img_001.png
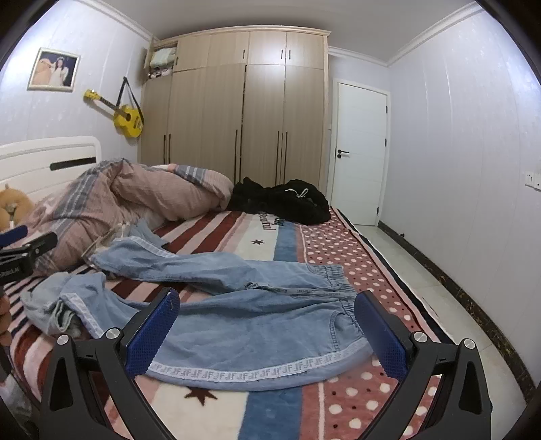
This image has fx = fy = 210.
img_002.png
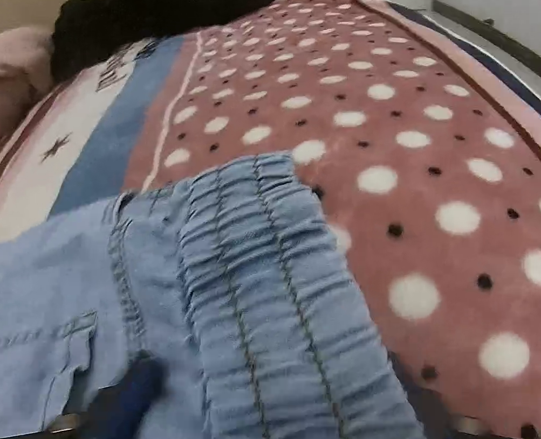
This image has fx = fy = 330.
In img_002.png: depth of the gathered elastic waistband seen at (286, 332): 0.09 metres
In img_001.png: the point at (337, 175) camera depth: 2.55 metres
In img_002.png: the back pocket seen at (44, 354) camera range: 0.12 metres
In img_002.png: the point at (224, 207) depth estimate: 0.14 metres
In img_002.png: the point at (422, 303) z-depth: 0.11 metres
